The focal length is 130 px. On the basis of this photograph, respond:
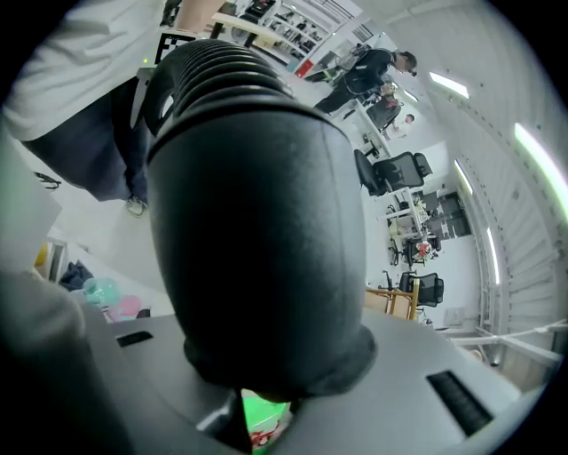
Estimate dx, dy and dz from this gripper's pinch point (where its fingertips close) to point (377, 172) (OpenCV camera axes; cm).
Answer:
(124.9, -80.2, 137.8)

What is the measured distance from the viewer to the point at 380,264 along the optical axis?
2149 millimetres

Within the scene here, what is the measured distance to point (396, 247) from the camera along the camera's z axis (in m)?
2.67

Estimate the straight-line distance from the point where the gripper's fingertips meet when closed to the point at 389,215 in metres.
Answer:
2.98

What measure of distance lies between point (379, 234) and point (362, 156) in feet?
5.57

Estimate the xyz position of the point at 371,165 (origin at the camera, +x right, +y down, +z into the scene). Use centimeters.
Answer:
(119.5, -86.8, 153.6)

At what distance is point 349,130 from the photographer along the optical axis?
9.025 feet

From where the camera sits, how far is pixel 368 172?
135.8cm

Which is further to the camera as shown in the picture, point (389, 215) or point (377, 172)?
point (389, 215)

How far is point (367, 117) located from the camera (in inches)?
43.46

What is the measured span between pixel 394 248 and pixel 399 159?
7.511 ft

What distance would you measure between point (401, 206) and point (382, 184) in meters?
2.73

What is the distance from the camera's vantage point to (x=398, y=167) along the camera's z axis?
1.30 metres

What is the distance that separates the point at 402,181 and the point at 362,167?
1.867 ft

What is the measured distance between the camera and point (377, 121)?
1136 millimetres

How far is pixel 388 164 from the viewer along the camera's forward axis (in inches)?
54.60

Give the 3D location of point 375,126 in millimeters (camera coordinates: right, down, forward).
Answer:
(1118, -1246, 1197)

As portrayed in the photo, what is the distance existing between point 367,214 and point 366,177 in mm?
1137

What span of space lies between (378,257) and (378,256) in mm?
18

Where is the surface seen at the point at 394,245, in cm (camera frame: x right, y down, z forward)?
(272.6, 39.2, 274.2)

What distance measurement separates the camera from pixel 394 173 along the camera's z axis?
132.4 cm
